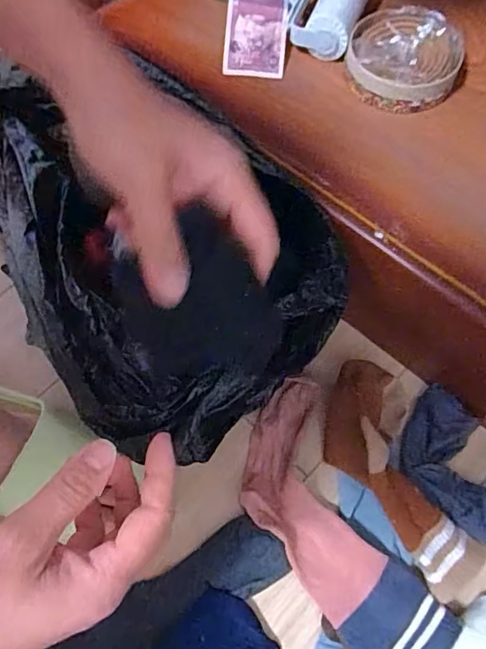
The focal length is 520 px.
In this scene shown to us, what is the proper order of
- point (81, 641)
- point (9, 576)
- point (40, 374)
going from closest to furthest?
point (9, 576) < point (81, 641) < point (40, 374)

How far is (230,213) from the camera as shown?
10.57 inches

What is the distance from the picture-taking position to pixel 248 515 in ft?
1.464

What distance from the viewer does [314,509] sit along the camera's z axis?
45.1 cm

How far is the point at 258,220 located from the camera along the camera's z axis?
271mm

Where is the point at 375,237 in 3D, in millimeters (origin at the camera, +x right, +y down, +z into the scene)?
(110, -70, 440)

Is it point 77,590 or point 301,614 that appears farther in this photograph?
point 301,614

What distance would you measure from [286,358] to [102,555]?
0.186 metres

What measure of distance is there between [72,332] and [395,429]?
1.008ft

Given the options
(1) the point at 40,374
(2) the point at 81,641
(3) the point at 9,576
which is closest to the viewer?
(3) the point at 9,576

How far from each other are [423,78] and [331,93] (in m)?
0.080

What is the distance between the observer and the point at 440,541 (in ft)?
1.375

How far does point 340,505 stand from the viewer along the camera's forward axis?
0.466 meters

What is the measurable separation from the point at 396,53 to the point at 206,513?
44.7 centimetres

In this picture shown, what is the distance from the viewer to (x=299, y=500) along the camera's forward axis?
0.458m

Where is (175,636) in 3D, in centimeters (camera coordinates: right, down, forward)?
(-5.7, 26.3, 41.4)

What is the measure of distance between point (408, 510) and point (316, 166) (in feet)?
1.007

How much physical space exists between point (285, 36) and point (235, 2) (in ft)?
0.190

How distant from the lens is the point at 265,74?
514 millimetres

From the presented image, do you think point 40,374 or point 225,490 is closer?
point 225,490

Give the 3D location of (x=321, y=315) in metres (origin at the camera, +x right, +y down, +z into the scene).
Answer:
(0.057, -0.004, 0.378)

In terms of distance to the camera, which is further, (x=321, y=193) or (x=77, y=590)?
(x=321, y=193)

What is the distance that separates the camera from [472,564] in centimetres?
43.0
